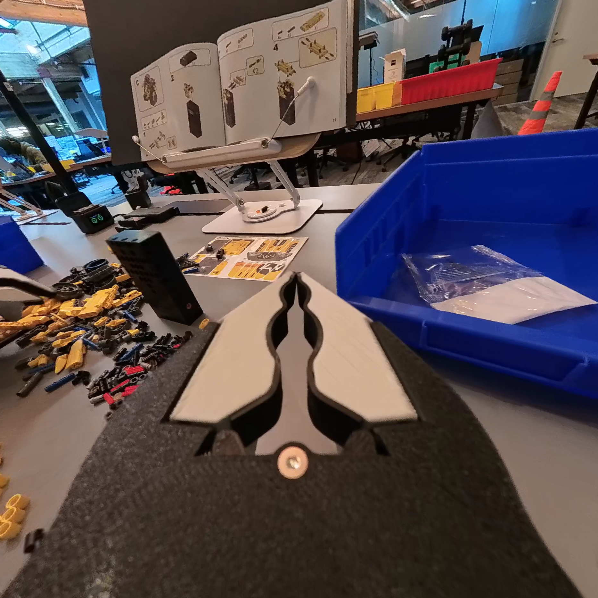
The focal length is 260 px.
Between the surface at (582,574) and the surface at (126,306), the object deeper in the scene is the surface at (126,306).
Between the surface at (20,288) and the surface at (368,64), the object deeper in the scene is the surface at (368,64).
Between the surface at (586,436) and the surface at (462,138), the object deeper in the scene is the surface at (462,138).
